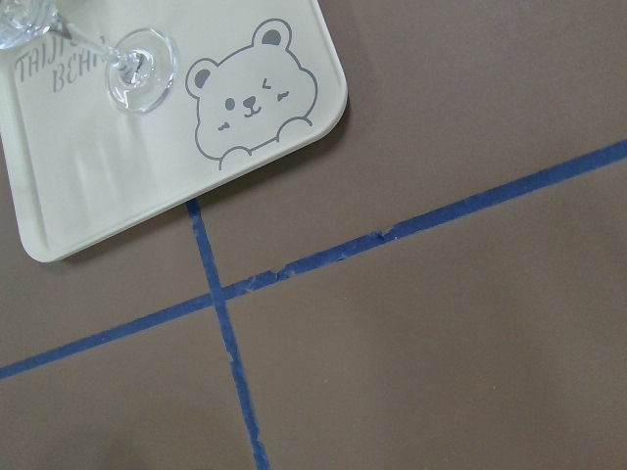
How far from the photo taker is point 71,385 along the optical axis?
378mm

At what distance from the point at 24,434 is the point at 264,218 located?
0.966 feet

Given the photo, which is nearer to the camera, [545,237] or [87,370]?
[545,237]

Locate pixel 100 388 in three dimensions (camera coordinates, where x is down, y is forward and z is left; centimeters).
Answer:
(12.6, 36.7, 17.4)

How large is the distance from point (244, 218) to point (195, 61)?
133mm

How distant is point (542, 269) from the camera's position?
261 mm

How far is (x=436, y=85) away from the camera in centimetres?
28.9

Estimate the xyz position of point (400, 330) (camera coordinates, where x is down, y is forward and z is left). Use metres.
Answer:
(0.061, 0.287, -0.054)

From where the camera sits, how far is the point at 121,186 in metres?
0.37

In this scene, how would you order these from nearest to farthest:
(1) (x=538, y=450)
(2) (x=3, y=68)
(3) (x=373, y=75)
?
1. (1) (x=538, y=450)
2. (3) (x=373, y=75)
3. (2) (x=3, y=68)

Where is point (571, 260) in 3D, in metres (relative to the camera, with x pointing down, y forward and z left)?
(0.016, 0.256, -0.145)

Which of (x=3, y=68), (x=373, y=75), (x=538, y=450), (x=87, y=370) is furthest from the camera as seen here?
(x=3, y=68)

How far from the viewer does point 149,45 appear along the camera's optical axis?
0.37 meters

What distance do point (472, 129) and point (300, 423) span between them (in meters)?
0.22

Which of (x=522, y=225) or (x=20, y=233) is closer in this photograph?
(x=522, y=225)

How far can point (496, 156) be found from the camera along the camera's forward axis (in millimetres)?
274

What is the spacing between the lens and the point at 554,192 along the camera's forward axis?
0.858 feet

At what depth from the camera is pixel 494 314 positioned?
26.8 centimetres

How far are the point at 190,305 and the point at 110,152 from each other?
149 mm

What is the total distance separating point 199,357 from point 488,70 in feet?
0.92

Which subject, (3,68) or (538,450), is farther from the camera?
(3,68)

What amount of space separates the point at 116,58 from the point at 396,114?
0.22 meters

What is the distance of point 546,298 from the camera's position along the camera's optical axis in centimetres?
25.9
